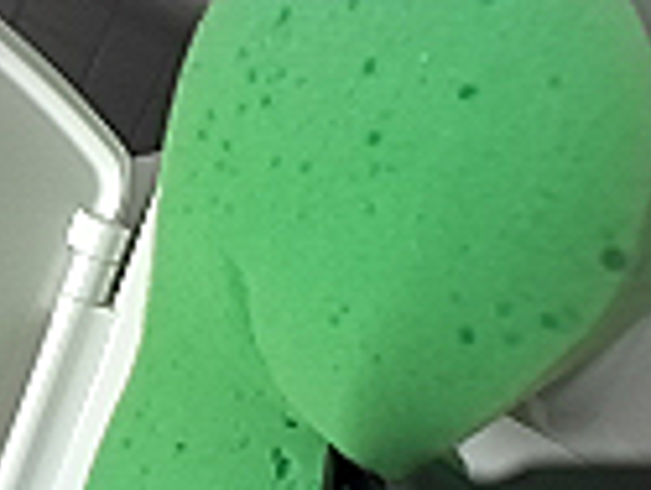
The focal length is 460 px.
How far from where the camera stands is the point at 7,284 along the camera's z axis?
20.5 centimetres

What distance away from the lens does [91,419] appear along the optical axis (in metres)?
0.215

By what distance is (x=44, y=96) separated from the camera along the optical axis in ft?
0.615

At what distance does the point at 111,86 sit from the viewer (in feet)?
1.679

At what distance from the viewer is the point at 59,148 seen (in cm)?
20.5

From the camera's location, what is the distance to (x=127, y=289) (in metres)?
0.220

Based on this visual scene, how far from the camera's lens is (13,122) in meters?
0.190

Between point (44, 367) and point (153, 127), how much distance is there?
40.3cm

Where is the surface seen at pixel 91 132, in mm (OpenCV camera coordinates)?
(-107, -51, 200)

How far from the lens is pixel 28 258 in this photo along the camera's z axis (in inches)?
8.20

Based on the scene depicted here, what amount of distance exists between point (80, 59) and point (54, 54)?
26 mm

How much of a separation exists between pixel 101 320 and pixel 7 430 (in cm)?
8.0

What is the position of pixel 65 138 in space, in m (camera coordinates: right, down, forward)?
(-0.123, -0.051, 0.205)

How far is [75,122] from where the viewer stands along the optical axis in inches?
7.75

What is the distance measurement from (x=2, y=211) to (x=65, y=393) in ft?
0.308

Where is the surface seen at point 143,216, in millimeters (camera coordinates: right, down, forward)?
(-95, -15, 230)

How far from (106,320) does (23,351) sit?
0.047 m

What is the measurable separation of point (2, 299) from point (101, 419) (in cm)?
7.6
